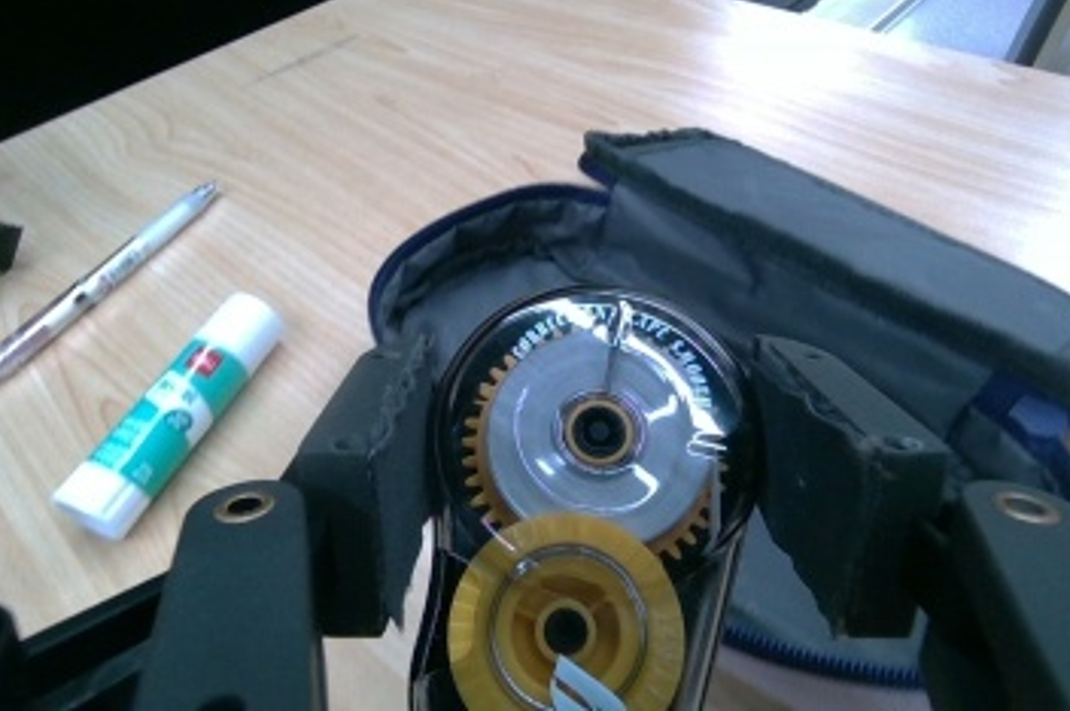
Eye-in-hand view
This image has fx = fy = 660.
(1) For a time-of-flight sensor at the lens, would the round tape roll seen at (566,594) or the pen seen at (89,293) return its echo earlier? Answer the pen seen at (89,293) or the round tape roll seen at (566,594).
Solution: The round tape roll.
(2) Suppose the picture is reflected across a vertical line. Would the small tape dispenser seen at (594,442) then sit to the left or right of the pen seen at (89,293)?
Solution: Left.
(3) Imagine looking back at the camera from the far side of the scene. Would the round tape roll seen at (566,594) be on your right or left compared to the glue stick seen at (110,490)?
Solution: Left.
(4) If this shot were printed on clear film and looked at from the front, would the pen seen at (89,293) appear on the left or right of the small tape dispenser seen at (594,442)?
Solution: Left.
(5) Stretching a string straight from the camera to each, which of the small tape dispenser seen at (594,442) or the glue stick seen at (110,490) needs more string?
Solution: The glue stick.
(6) From the camera's view, does putting your hand on the right side of the round tape roll seen at (566,594) and pushing move the round tape roll seen at (566,594) toward the glue stick seen at (110,490)?
Solution: Yes.
